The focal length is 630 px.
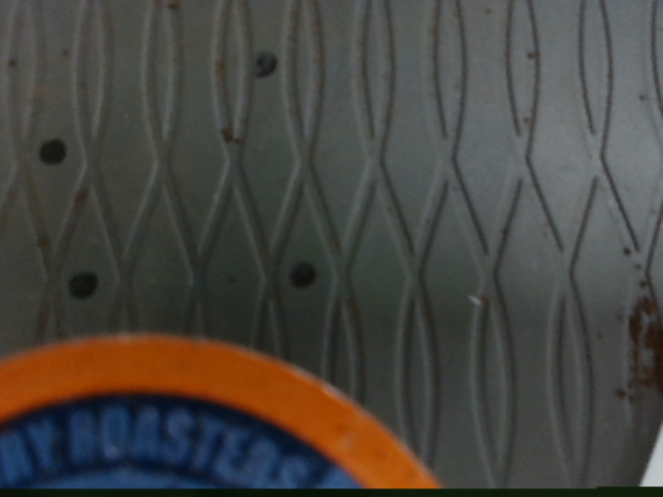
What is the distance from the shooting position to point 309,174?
0.288 ft

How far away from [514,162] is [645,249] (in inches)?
0.82

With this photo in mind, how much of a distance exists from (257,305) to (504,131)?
0.136 ft

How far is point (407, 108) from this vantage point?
88mm

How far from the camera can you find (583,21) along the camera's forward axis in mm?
89

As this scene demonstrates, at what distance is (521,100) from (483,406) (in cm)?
4.2

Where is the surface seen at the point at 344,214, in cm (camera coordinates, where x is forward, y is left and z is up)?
(8.7, 0.0, 0.5)

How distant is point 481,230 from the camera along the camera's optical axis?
0.086 metres

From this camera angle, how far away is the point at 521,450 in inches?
3.29

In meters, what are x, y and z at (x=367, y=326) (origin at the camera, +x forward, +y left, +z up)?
(0.086, -0.004, -0.011)

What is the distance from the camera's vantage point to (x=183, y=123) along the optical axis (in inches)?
3.49

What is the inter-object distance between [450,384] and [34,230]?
0.060m

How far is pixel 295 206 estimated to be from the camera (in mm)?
87

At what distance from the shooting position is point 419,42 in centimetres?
8.9

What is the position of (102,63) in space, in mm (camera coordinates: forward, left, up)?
(90, 34, 26)

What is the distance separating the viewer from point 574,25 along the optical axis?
0.089m

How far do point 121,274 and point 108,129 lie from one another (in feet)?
0.067
